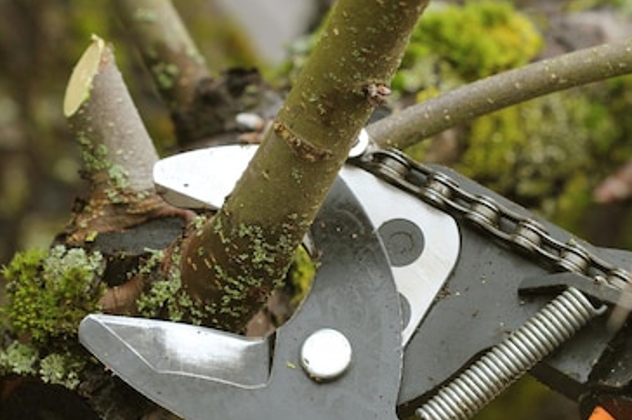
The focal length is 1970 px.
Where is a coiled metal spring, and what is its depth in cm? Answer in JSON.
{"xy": [504, 365], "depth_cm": 53.4}
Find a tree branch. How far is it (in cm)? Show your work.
Location: (108, 127)
Endpoints: (87, 47), (127, 195)
Apparent size = √((127 - 87)² + (195 - 47)²) = 153 px
Real size ≈ 4.5 cm
Distance = focal length · real size / apparent size = 1970 · 4.5 / 153 = 57.9 cm
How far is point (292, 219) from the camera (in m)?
0.520
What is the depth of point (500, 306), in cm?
55.4
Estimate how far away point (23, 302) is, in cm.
55.8
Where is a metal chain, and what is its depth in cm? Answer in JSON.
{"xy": [497, 221], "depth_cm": 55.9}
